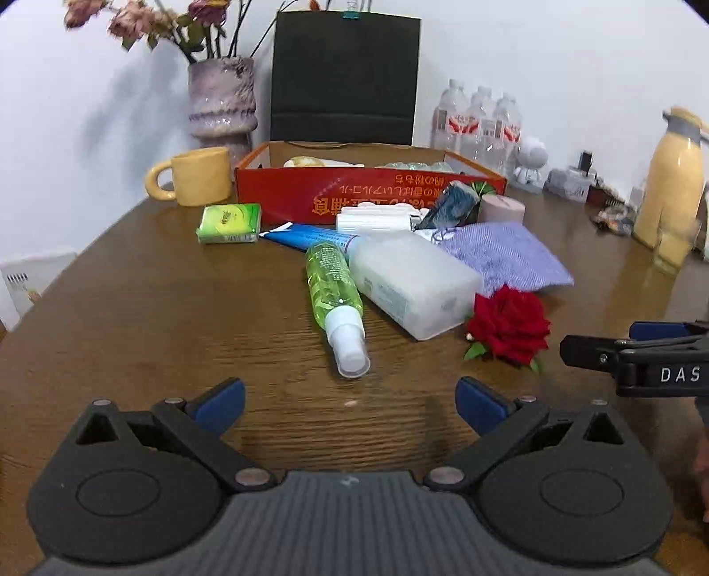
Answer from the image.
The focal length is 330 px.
Seen from the camera, the purple cloth seen at <505, 257> lies at a depth of 10.0 in.
Of the black paper bag seen at <346, 75> and the green tissue pack seen at <228, 223>, the one with the larger depth is the black paper bag.
The vector from the green spray bottle seen at <335, 293> to the yellow mug seen at <197, 177> has a length of 13.5 in.
Measured in 3D, the distance from the red cardboard box seen at <368, 195> to the purple cloth seen at <505, 257> is 6.7 in.
Of the red cardboard box seen at <368, 195> and the red rose seen at <508, 328>, the shallower in depth is the red rose.
From the lens, pixel <84, 285> is about 9.9 in away.
Between the yellow mug seen at <197, 177> and the green spray bottle seen at <335, 293>, the object deeper in the scene is the yellow mug.
